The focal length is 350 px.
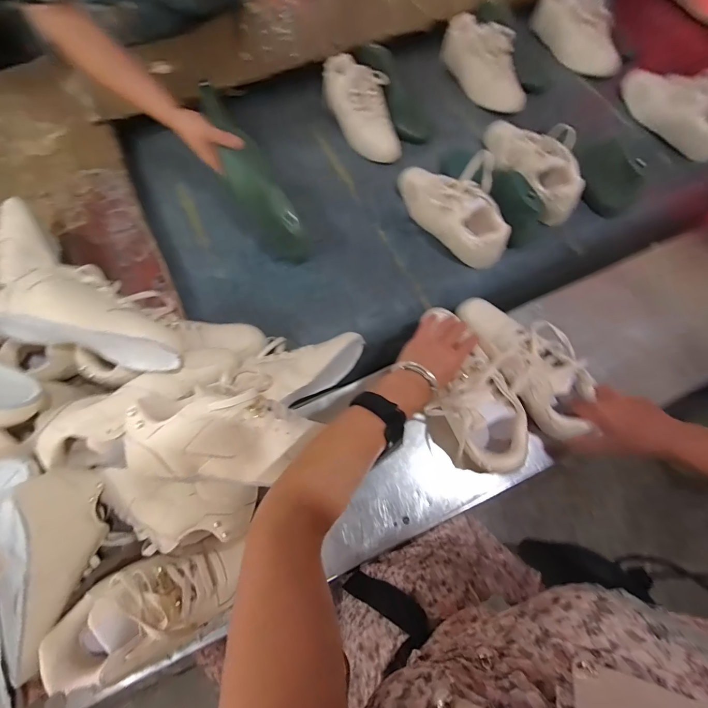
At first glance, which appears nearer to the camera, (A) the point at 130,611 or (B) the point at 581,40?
(A) the point at 130,611

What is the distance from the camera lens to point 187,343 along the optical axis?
1.658 feet

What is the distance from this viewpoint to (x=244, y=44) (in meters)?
0.887

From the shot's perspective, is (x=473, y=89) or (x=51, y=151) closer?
(x=51, y=151)

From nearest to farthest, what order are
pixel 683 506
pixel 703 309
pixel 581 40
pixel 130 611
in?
pixel 130 611 < pixel 703 309 < pixel 581 40 < pixel 683 506

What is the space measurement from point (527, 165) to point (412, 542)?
74.7cm

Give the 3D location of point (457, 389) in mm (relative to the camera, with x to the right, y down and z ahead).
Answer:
(144, 50, 485)

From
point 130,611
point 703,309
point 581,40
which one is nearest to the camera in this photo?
point 130,611

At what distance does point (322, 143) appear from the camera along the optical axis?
80.1 cm

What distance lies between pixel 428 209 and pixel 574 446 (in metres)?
0.489

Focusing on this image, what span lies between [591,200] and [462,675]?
88.7cm

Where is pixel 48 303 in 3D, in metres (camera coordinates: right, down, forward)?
(-0.357, -0.060, 0.406)

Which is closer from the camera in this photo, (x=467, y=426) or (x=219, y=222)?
(x=467, y=426)

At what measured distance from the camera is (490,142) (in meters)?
0.802

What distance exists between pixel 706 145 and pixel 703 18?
2.758 ft

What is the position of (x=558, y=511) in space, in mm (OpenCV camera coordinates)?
(738, 568, 1254)

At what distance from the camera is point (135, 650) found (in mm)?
368

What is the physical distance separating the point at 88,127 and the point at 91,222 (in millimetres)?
272

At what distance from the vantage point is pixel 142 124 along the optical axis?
31.25 inches

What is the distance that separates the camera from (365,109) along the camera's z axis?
0.764m

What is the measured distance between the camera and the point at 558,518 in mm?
1253

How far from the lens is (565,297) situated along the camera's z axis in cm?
107.1

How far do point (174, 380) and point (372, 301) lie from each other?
35.9cm
